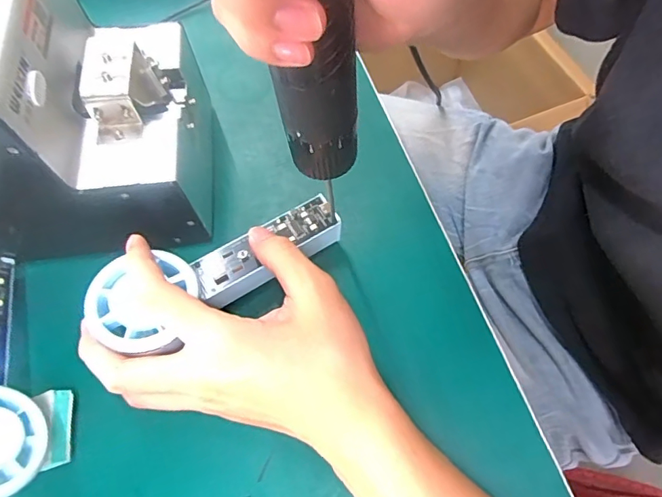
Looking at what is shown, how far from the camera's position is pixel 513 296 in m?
0.48

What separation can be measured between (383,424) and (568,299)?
28.5 cm

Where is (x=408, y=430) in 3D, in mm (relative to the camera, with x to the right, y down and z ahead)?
(39, 91, 239)

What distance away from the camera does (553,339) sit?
0.45 metres

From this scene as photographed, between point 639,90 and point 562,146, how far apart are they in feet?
0.69

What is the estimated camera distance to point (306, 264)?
265 millimetres

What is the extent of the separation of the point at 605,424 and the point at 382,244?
0.963ft

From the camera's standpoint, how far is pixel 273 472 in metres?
0.28

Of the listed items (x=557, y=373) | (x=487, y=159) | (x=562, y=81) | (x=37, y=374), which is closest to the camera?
(x=37, y=374)

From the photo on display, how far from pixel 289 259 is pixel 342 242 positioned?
0.07 m

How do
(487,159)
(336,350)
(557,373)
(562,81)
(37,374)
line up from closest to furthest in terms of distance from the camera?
1. (336,350)
2. (37,374)
3. (557,373)
4. (487,159)
5. (562,81)

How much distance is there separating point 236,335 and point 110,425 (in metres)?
0.12

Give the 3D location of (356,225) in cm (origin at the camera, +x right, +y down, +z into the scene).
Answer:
(1.8, -1.6, 33.4)

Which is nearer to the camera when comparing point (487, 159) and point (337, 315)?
point (337, 315)

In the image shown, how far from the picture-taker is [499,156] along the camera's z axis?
525 millimetres

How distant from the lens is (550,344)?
0.46 metres

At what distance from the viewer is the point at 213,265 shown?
29.2cm

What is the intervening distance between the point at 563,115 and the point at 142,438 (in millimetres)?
830

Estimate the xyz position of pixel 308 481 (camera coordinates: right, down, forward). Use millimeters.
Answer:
(-12, 134, 278)

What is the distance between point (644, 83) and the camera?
298 mm

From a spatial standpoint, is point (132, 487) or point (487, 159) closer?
point (132, 487)

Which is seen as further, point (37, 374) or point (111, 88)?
point (37, 374)

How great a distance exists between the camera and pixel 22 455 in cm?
25.2
